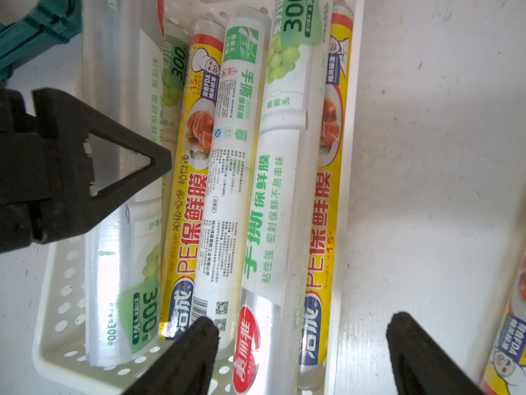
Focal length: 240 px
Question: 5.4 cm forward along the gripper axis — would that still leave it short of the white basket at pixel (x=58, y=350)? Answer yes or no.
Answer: Yes

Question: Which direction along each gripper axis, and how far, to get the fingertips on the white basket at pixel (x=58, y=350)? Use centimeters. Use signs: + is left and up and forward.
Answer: [21.3, -12.1, 6.7]

